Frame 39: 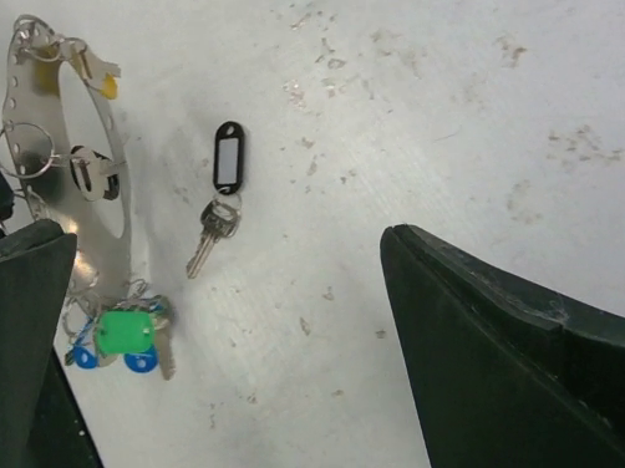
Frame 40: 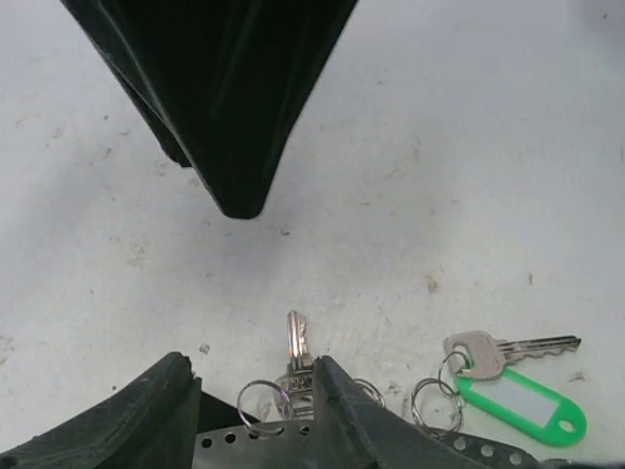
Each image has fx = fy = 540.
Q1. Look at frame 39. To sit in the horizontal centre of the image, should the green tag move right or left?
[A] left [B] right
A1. [B]

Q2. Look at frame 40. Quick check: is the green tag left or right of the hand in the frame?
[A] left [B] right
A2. [B]

